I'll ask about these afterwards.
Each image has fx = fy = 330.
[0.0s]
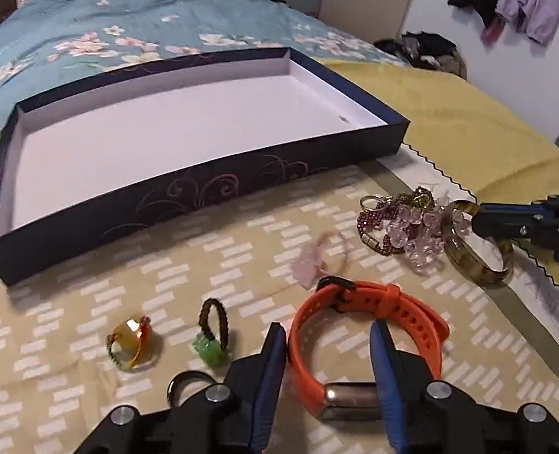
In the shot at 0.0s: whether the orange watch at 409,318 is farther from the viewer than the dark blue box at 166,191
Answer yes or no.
no

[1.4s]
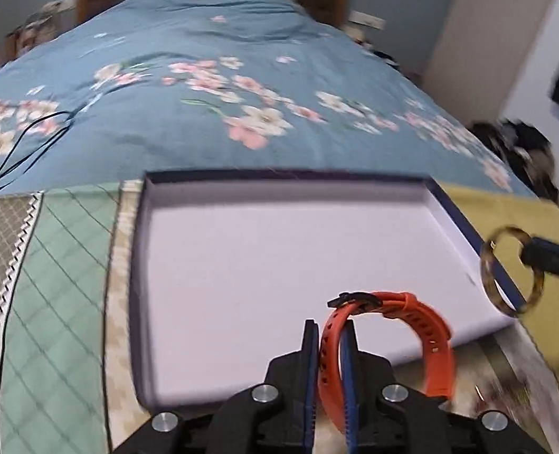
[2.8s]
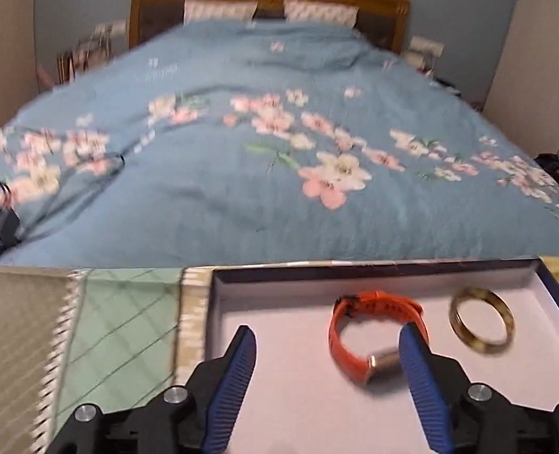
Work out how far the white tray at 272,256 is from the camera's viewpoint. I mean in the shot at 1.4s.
26.1cm

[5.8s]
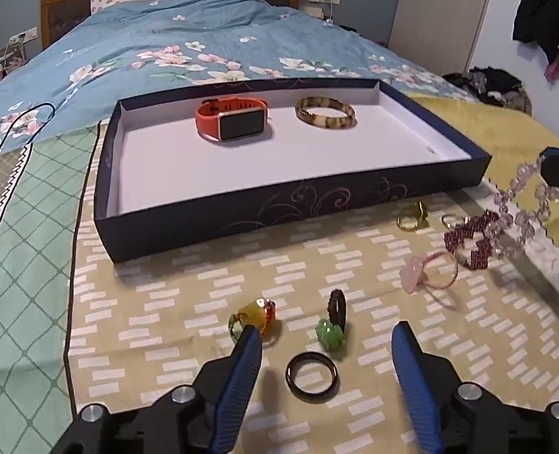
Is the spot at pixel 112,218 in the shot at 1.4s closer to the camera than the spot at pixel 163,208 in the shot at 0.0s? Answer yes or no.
no

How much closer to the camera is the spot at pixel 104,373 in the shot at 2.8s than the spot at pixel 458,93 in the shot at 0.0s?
26.7cm

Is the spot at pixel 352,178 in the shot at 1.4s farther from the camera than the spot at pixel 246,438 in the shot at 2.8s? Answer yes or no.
yes

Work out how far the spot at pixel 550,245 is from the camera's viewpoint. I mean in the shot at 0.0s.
13.6cm

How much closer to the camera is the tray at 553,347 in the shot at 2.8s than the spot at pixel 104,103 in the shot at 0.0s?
7.6cm

